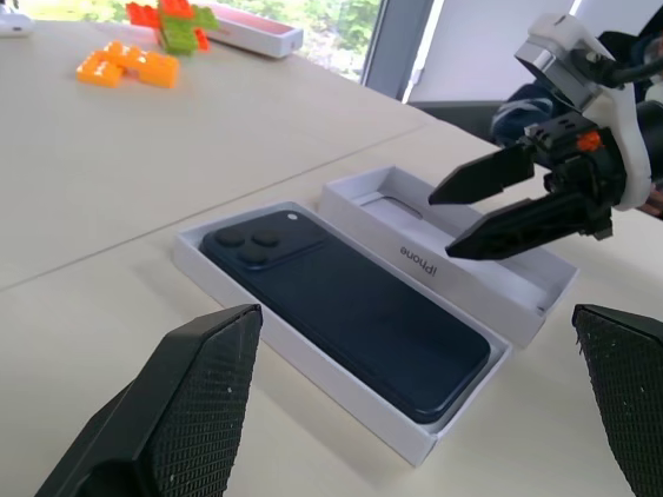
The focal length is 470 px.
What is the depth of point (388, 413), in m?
0.20
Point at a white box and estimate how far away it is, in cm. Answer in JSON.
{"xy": [389, 200], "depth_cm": 40.5}
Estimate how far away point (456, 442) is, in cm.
22.1
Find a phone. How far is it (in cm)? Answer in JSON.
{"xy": [404, 346], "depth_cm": 23.7}
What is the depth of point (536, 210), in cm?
24.9
